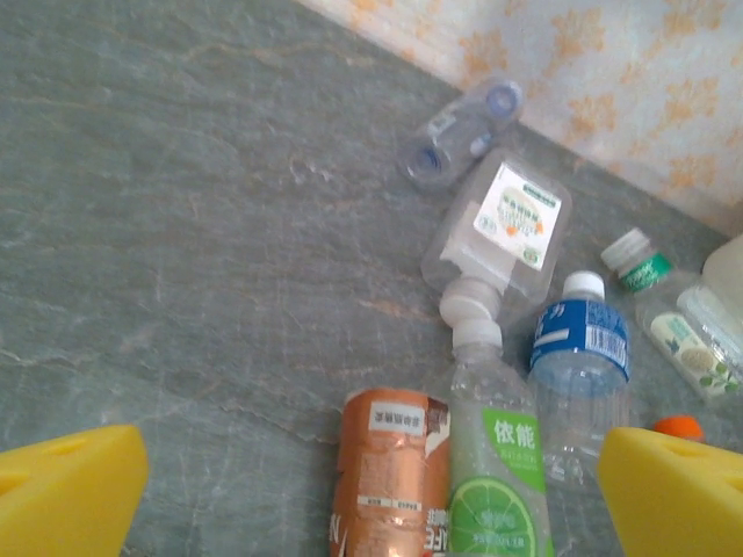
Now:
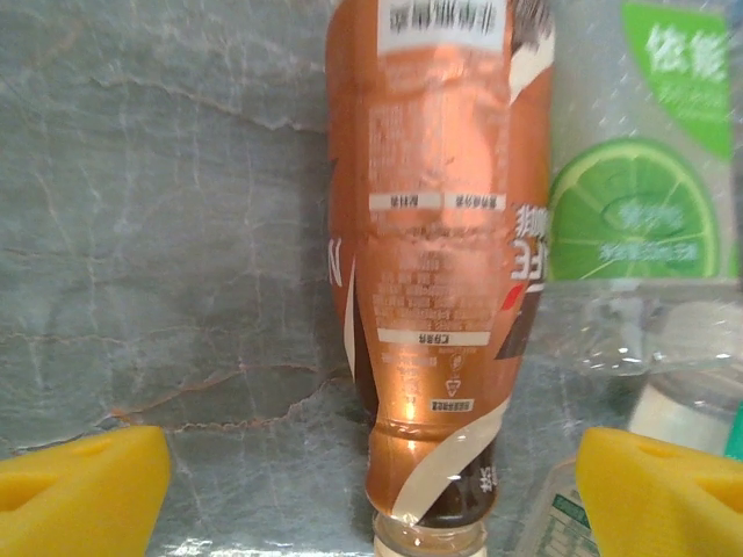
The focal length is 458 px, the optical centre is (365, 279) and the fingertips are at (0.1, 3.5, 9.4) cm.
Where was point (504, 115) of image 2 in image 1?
[422, 464]
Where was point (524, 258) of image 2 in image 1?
[430, 537]
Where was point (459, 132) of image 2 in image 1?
[401, 471]
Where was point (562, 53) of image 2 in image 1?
[455, 428]
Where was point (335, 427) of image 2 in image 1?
out of view
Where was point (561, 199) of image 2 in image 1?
[455, 504]
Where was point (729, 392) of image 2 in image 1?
out of view
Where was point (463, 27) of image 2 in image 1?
[406, 424]
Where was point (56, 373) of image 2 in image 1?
out of view
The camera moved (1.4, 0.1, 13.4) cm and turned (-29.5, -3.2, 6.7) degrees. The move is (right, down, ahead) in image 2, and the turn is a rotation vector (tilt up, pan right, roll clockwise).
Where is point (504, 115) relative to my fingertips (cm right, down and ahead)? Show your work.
In image 1: (422, 464)
Lens distortion: small
Without the rotation = (422, 464) rotated by (29.5, 3.2, -6.7) degrees = (451, 211)
Disparity in y = 211 − 115 = 96 px
Pixels from centre = 211 − 279 = -68 px
Depth = (focal length × move down − pixels from centre × move ahead) ÷ disparity = (458 × 0.1 − (-68) × 13.4) ÷ 96 = (45.8 − (-911.2)) ÷ 96 = 957 ÷ 96 = 10.0 cm
Right of the camera = (x − centre x) × depth ÷ focal length = (504 − 365) × 10.0 ÷ 458 = 3.0 cm
Down from the camera = (y − centre y) × depth ÷ focal length = (115 − 279) × 10.0 ÷ 458 = -3.6 cm
From the fingertips = (right, down, depth) − fingertips = (3.0, -3.6, 10.0) − (0.1, 3.5, 9.4) = (2.9, -7.1, 0.6) cm
Between the fingers? no
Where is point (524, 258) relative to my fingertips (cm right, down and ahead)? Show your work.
In image 1: (430, 537)
Lens distortion: small
Without the rotation = (430, 537) rotated by (29.5, 3.2, -6.7) degrees = (460, 270)
Disparity in x = 460 − 524 = -64 px
Pixels from centre = 460 − 365 = 95 px
Depth = (focal length × move right − pixels from centre × move ahead) ÷ disparity = (458 × 1.4 − 95 × 13.4) ÷ (-64) = (641.2 − 1273) ÷ (-64) = -631.8 ÷ (-64) = 9.9 cm
Right of the camera = (x − centre x) × depth ÷ focal length = (524 − 365) × 9.9 ÷ 458 = 3.4 cm
Down from the camera = (y − centre y) × depth ÷ focal length = (258 − 279) × 9.9 ÷ 458 = -0.5 cm
From the fingertips = (right, down, depth) − fingertips = (3.4, -0.5, 9.9) − (0.1, 3.5, 9.4) = (3.3, -4.0, 0.5) cm
Between the fingers? no
